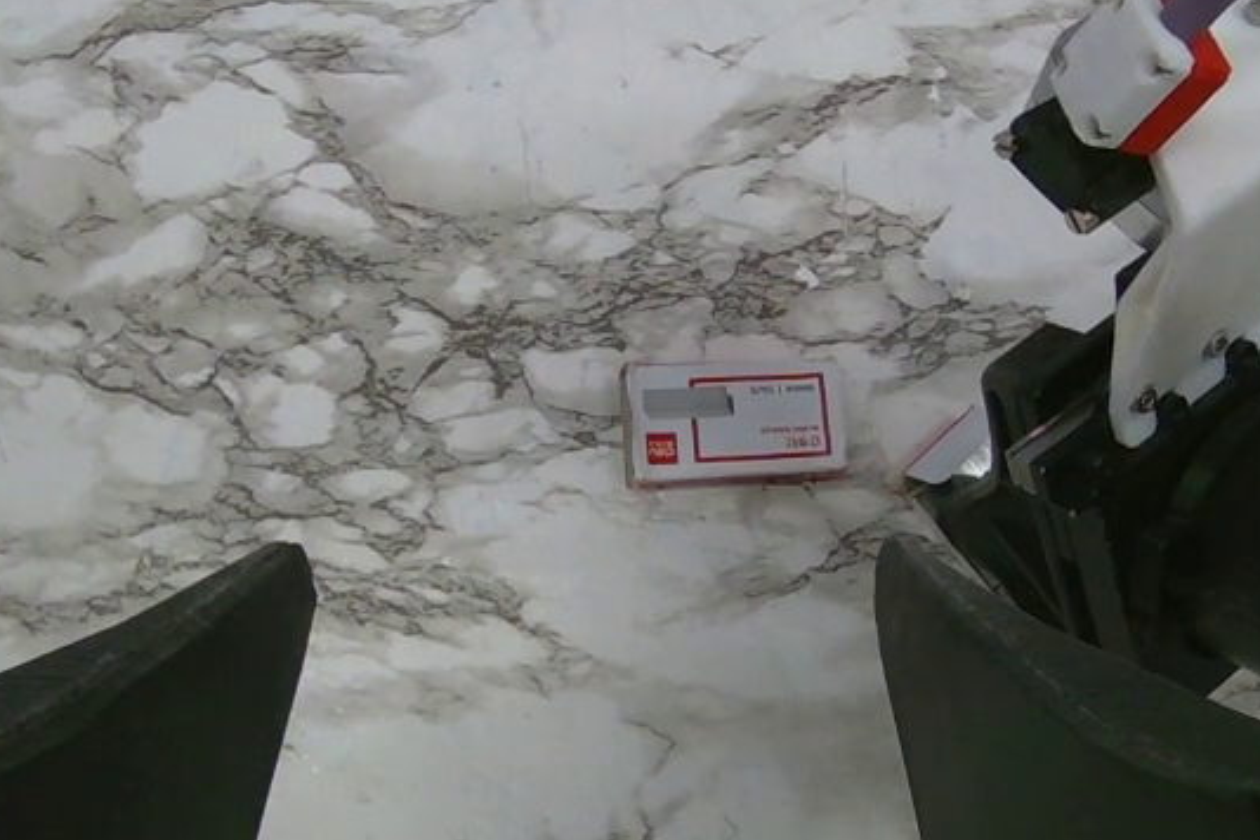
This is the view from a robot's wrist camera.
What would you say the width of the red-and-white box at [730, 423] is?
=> 3.8 cm.
